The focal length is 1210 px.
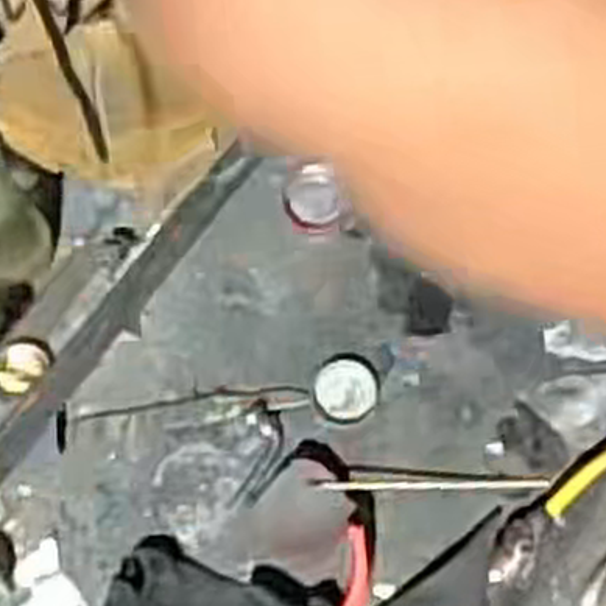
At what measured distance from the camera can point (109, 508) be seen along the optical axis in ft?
2.391

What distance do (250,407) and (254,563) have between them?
8.7cm

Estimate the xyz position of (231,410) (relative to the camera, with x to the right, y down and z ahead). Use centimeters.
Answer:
(-4.1, 6.2, 73.7)

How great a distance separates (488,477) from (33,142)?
321mm

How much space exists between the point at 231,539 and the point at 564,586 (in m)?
0.191

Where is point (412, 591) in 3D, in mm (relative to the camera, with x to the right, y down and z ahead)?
(61, 157, 687)

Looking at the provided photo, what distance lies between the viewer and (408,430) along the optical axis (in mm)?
727

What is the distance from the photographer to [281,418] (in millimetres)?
731

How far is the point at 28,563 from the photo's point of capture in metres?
0.716

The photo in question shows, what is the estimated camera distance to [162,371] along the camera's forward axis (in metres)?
0.745

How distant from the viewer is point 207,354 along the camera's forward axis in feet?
2.451

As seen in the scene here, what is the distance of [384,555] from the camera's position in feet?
2.391

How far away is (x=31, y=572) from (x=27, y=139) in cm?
24.2

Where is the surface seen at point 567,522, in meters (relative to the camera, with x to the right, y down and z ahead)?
(0.153, 0.125, 0.703)

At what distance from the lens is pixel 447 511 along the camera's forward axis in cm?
72.3

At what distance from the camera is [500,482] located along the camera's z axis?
71.5cm
